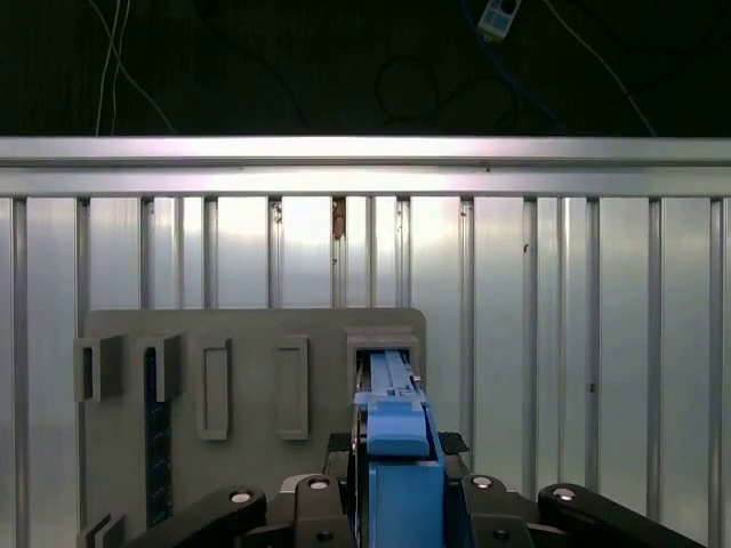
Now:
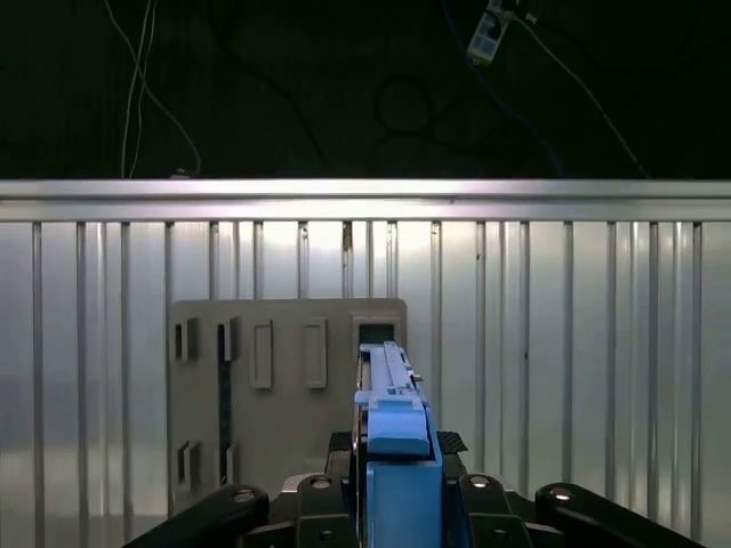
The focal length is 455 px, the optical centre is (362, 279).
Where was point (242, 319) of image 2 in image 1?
[187, 338]
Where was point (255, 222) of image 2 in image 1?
[206, 197]
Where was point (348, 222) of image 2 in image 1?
[341, 197]
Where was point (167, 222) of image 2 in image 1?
[80, 198]
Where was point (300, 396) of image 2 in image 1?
[271, 451]
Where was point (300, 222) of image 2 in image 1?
[272, 198]
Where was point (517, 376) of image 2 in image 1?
[583, 418]
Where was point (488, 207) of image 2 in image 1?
[538, 177]
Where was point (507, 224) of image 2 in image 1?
[568, 201]
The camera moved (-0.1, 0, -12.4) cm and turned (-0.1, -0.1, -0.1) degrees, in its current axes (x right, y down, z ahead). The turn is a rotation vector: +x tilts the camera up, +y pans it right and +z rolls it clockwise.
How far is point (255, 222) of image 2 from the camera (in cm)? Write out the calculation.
Same point in image 1: (206, 197)
Lens distortion: small
Without the rotation = (206, 197) rotated by (0.1, 0.1, 0.1) degrees = (207, 196)
Parallax in x = 207 - 255 = -48 px
Pixels from centre = 207 - 362 = -155 px
Depth = (focal length * move right - pixels from centre * move ahead) / parallax = (455 * (-0.1) - (-155) * (-12.4)) / (-48) = (-45.5 - 1922) / (-48) = -1967.5 / (-48) = 41.0 cm
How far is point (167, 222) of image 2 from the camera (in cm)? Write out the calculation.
Same point in image 1: (80, 198)
Lens distortion: small
Without the rotation = (80, 198) rotated by (0.1, 0.1, 0.1) degrees = (81, 197)
Parallax in x = 81 - 167 = -86 px
Pixels from centre = 81 - 362 = -281 px
Depth = (focal length * move right - pixels from centre * move ahead) / parallax = (455 * (-0.1) - (-281) * (-12.4)) / (-86) = (-45.5 - 3484.4) / (-86) = -3529.9 / (-86) = 41.0 cm
